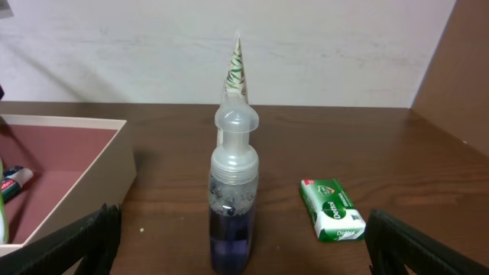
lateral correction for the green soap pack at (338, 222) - right
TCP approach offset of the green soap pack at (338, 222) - 5.7in
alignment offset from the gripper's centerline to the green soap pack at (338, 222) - 4.3in to the right, then 5.3in down
